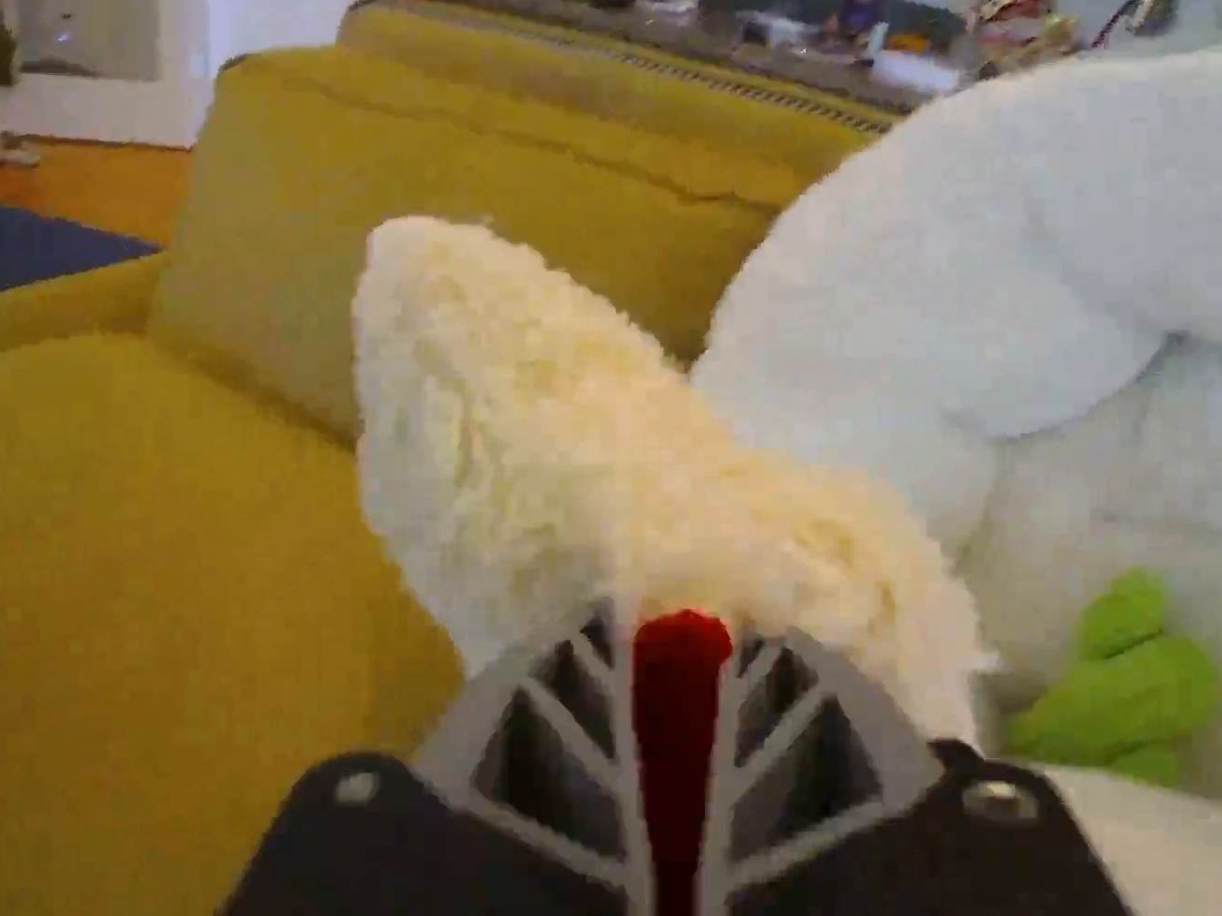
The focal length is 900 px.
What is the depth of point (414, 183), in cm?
69.7
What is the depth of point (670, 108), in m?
0.79
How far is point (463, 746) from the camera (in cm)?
8.3
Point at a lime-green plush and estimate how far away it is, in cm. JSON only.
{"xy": [1137, 689], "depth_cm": 34.6}
